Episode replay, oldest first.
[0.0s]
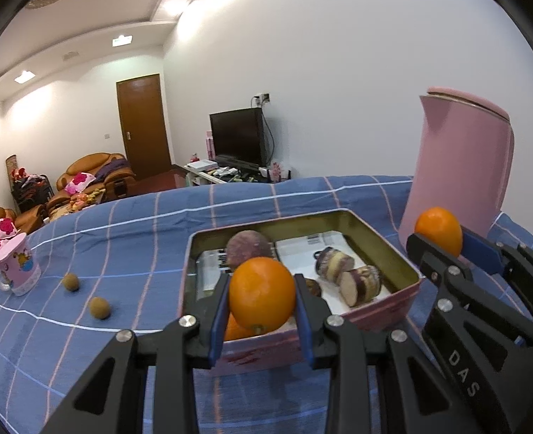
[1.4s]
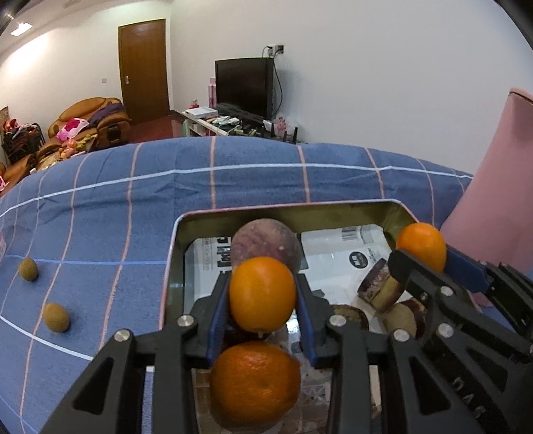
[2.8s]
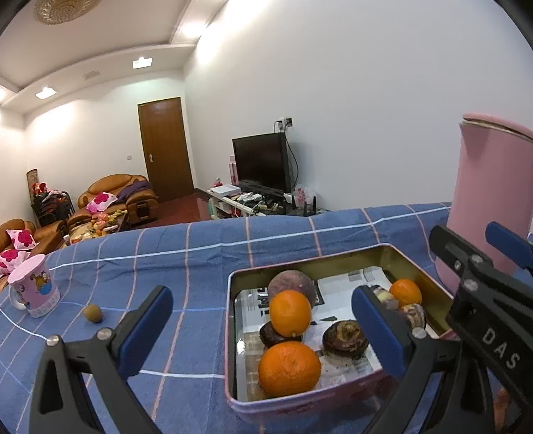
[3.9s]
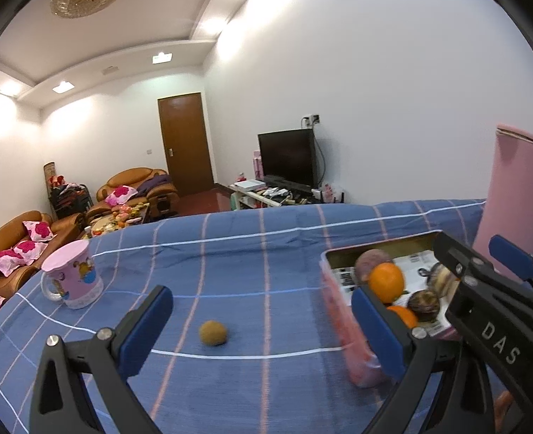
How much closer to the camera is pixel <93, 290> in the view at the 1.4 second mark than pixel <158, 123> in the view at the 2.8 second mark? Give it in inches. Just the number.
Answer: 137.2
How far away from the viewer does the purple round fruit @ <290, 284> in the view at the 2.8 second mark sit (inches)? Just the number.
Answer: 7.7
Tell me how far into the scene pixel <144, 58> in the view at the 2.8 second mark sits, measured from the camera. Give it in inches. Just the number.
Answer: 100.9
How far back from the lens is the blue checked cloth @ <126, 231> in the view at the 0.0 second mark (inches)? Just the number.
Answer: 11.1
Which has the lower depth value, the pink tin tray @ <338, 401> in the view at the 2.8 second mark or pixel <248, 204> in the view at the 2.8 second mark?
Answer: pink tin tray @ <338, 401> in the view at the 2.8 second mark
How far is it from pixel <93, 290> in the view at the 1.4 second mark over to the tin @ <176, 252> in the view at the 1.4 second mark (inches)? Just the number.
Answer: 4.0
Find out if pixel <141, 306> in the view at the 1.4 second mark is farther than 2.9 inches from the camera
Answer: yes
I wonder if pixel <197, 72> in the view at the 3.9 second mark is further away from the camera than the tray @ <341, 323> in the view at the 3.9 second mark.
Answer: yes
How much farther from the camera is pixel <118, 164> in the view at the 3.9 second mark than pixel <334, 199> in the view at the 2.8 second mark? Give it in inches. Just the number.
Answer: 76.2
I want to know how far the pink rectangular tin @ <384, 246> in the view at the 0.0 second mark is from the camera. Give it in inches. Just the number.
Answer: 8.0
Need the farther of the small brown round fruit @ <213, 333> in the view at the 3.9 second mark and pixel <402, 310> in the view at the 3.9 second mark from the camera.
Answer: small brown round fruit @ <213, 333> in the view at the 3.9 second mark
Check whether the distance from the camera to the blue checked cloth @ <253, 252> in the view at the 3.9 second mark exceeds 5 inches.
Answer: yes
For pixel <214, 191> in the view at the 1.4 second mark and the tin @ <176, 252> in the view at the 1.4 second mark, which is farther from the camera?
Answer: pixel <214, 191> in the view at the 1.4 second mark
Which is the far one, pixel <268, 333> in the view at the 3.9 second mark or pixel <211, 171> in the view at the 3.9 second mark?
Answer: pixel <211, 171> in the view at the 3.9 second mark
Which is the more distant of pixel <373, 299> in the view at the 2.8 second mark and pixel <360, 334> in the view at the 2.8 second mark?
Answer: pixel <360, 334> in the view at the 2.8 second mark
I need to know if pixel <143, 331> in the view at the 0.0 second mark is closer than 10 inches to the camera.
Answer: yes
